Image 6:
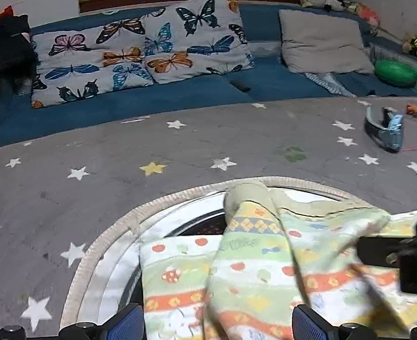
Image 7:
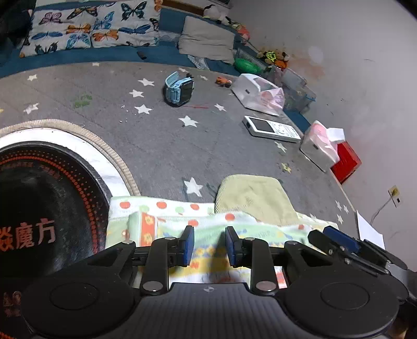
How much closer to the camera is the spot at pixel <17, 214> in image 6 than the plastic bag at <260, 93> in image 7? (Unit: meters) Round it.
0.09 metres
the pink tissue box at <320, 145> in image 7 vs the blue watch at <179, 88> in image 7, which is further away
the pink tissue box
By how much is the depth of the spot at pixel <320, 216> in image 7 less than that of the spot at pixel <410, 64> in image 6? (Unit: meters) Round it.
1.43 metres
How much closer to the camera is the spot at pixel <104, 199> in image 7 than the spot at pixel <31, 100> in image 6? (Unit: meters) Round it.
1.26 metres
